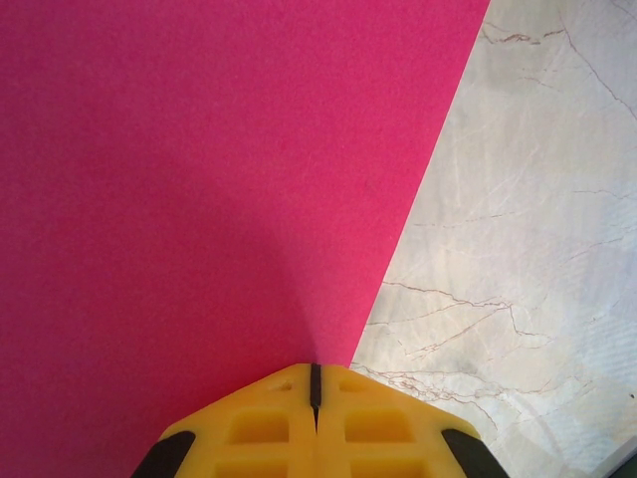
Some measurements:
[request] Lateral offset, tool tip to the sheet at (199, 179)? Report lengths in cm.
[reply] 2 cm left
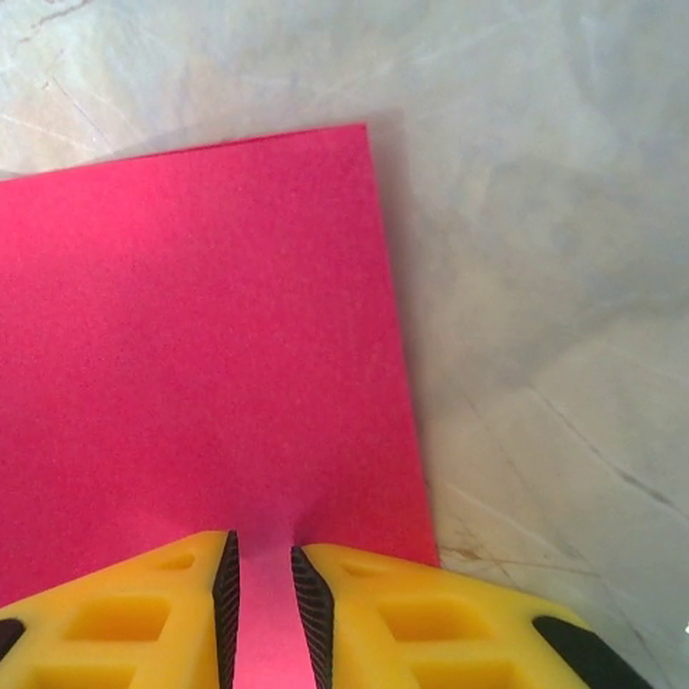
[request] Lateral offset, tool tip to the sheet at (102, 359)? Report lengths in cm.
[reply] 3 cm left
